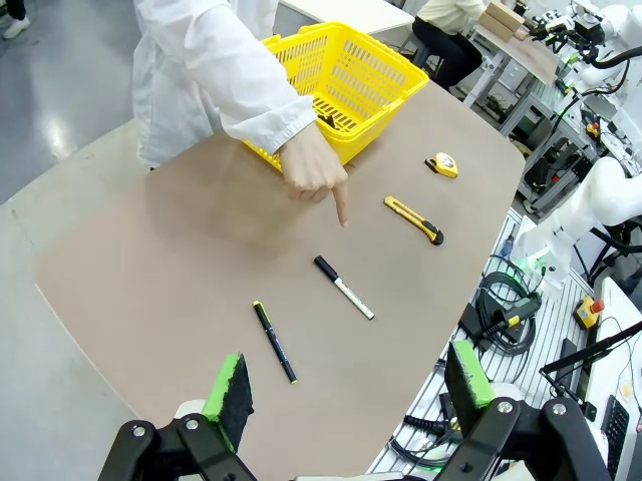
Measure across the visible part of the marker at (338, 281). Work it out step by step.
Actual size ≈ 13.7 cm
Endpoints: (316, 258), (372, 318)
Size in the image = √((372 - 316)² + (318 - 258)²) = 82 px
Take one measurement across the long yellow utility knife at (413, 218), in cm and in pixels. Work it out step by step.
Actual size ≈ 14.6 cm
Endpoints: (387, 196), (442, 242)
Size in the image = √((442 - 387)² + (242 - 196)²) = 72 px
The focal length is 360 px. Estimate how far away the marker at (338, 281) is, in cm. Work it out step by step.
Distance = focal length · actual size / size in the image = 360 · 13.7 / 82 = 60.1 cm
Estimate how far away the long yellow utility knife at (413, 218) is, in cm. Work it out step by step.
Distance = focal length · actual size / size in the image = 360 · 14.6 / 72 = 73.0 cm
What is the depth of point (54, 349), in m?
1.149
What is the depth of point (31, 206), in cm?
138.8
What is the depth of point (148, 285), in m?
0.503
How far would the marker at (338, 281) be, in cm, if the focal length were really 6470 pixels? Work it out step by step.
Distance = focal length · actual size / size in the image = 6470 · 13.7 / 82 = 1081.0 cm
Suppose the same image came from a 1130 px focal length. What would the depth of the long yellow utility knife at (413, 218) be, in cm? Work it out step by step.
Distance = focal length · actual size / size in the image = 1130 · 14.6 / 72 = 229.1 cm
